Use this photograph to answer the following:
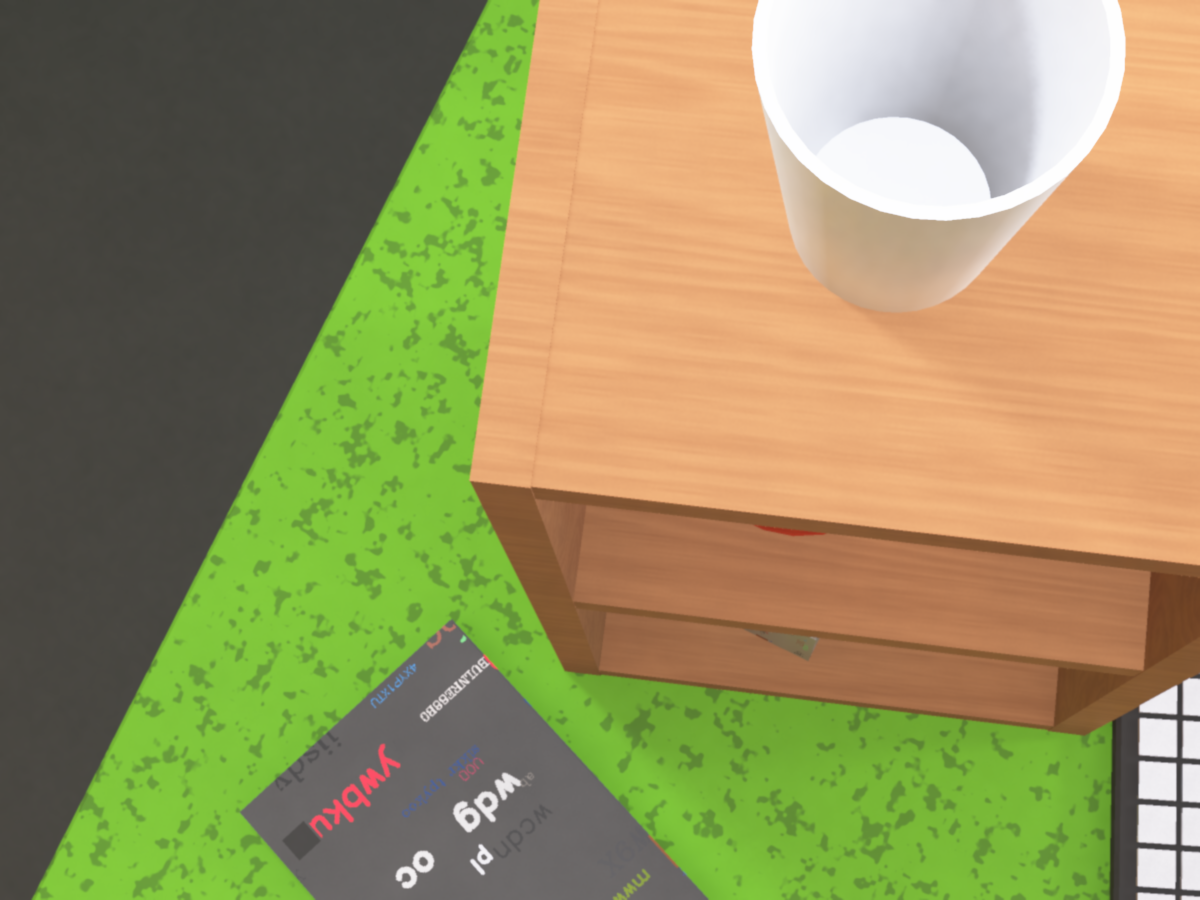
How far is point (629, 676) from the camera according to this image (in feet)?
3.171

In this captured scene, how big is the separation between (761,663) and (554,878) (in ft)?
0.436

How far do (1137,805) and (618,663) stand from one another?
23.8 centimetres

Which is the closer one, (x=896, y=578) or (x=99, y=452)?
(x=896, y=578)

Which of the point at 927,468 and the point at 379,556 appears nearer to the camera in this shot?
the point at 927,468

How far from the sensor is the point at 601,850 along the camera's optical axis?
942mm

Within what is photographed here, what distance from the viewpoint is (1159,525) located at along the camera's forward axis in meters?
0.564

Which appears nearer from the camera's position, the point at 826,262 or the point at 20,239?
the point at 826,262

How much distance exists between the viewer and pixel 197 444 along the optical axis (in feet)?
5.469

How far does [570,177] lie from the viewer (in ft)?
1.947

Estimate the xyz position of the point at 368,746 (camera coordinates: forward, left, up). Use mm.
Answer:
(957, 104, -134)

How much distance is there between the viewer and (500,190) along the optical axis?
1.030 metres

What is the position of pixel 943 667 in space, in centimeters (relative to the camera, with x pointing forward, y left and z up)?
(95.1, -15.4, -9.7)

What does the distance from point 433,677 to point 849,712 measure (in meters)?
0.190

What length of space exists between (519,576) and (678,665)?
0.247m

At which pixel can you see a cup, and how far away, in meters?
[927, 130], 0.588 meters

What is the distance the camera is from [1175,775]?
93.6 centimetres

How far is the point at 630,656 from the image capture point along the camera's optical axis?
95.9 centimetres
